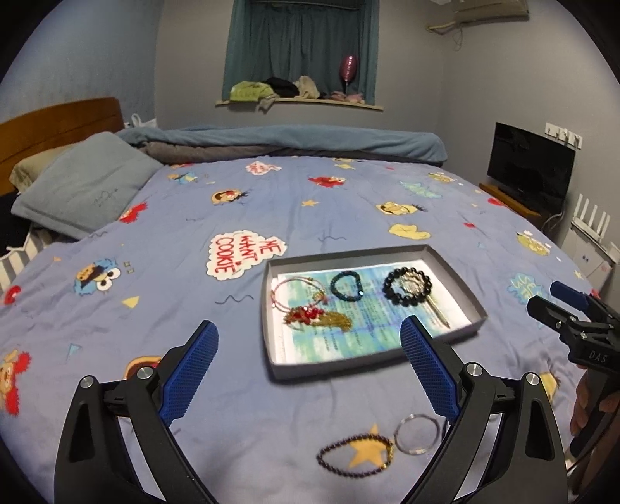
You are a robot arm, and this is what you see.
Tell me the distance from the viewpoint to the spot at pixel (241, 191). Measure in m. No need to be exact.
About 0.70 metres.

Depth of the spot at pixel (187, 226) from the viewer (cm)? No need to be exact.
About 51 centimetres.

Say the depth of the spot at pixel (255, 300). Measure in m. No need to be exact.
About 0.34 metres.

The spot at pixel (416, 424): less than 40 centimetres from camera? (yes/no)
Yes.

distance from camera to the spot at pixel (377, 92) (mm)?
About 1915 millimetres.

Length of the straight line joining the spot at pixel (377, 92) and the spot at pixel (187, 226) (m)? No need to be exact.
About 2.32 metres.

